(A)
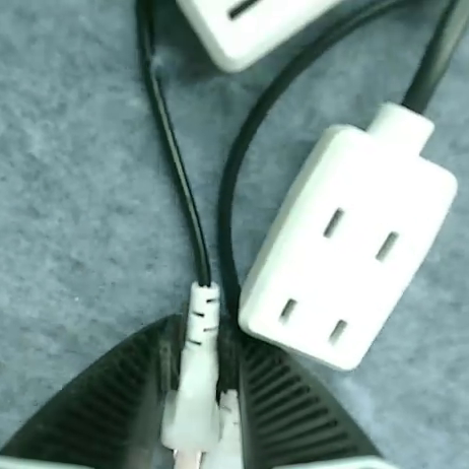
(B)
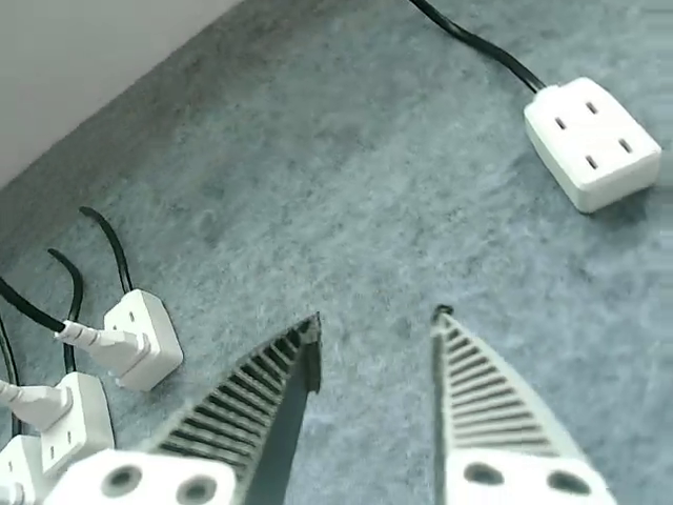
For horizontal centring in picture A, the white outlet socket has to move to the left.
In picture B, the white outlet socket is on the left.
